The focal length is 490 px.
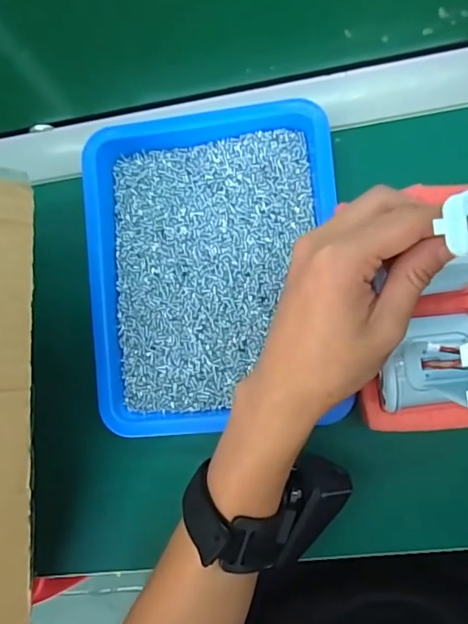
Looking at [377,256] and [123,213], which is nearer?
[377,256]

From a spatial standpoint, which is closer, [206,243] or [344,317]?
[344,317]

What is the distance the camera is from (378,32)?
0.359 meters

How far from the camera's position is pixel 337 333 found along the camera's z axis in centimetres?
22.2

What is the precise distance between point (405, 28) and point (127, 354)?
12.15 inches

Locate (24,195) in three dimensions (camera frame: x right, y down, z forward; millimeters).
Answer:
(-116, -65, 275)

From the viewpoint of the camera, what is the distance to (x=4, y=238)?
0.267 m

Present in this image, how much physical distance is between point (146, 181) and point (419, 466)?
280 millimetres

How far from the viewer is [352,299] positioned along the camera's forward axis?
218 mm

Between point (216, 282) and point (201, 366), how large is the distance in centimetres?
6.0

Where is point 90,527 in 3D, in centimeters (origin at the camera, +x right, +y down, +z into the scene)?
(-10.7, 16.0, 36.7)

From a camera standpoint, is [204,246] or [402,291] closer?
[402,291]

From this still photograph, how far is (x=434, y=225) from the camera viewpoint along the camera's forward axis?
0.213 meters

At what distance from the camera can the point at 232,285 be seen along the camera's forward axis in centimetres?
34.9

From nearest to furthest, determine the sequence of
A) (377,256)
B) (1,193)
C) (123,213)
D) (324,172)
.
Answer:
(377,256) < (1,193) < (324,172) < (123,213)

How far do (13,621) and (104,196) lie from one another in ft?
0.873

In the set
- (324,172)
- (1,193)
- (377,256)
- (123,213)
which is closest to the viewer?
(377,256)

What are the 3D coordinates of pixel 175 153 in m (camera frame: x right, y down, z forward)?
(-0.043, -0.117, 0.364)

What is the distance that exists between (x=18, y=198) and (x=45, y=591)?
0.597 metres

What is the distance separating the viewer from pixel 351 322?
0.220 meters

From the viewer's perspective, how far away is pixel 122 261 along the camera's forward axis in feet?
1.181

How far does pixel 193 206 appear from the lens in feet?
1.177

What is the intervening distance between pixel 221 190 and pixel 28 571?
26.5cm
